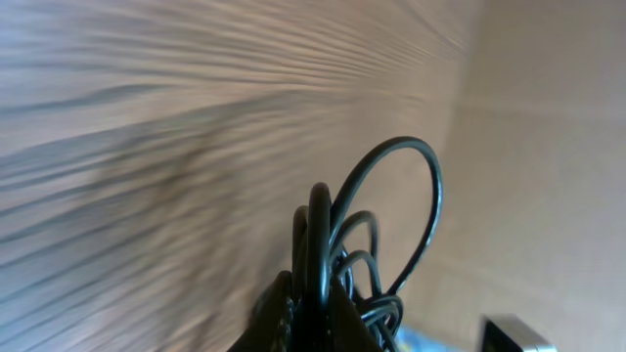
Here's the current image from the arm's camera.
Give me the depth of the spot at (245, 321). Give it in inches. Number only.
8.2

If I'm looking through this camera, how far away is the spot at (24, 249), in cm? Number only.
9.6

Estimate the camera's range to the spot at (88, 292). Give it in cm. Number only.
11.6

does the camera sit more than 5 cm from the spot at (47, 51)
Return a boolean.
true

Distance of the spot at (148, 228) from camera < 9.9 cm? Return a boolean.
false

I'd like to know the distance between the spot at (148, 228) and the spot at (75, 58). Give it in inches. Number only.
2.7

